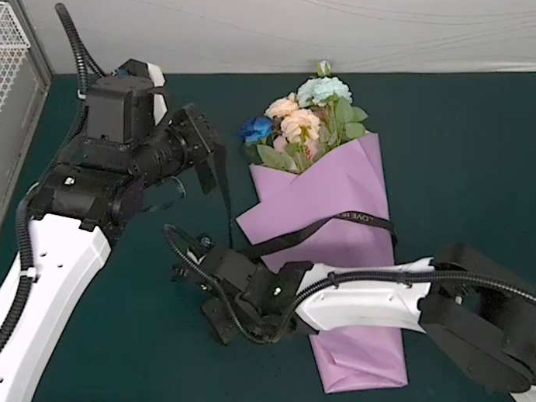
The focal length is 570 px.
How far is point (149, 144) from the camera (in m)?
0.62
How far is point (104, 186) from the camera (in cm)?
51.8
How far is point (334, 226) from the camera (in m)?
0.96
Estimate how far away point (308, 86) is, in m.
1.13
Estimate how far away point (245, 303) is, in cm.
70.3
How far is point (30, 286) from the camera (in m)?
0.46
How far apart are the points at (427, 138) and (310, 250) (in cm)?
34.7
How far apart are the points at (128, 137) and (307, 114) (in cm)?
56.9
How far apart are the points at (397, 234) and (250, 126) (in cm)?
34.0
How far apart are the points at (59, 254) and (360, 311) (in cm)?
30.2
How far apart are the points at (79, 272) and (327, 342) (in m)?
0.47
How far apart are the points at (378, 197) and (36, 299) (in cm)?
66.2
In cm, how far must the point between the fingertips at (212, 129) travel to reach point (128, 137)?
21.4
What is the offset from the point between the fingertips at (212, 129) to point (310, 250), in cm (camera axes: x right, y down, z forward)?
13.9, 20.3, 17.9
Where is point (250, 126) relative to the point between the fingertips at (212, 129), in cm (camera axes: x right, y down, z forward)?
2.7, -0.6, 31.0
